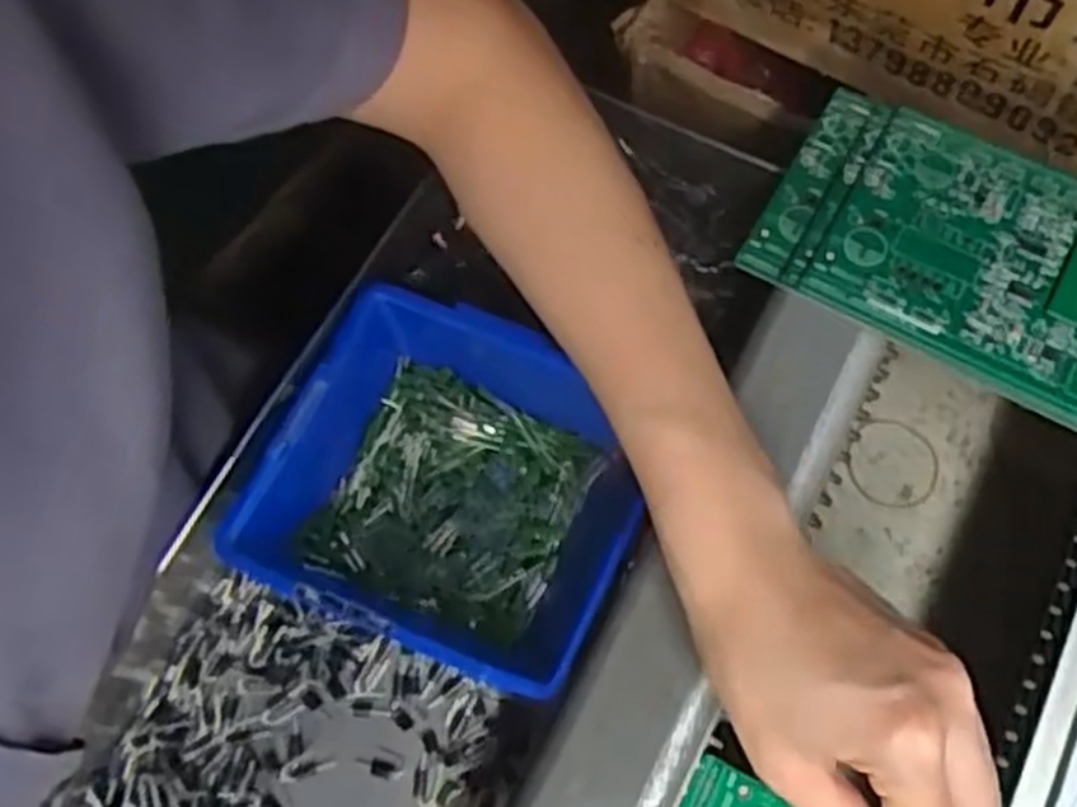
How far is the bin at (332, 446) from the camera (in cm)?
40.0
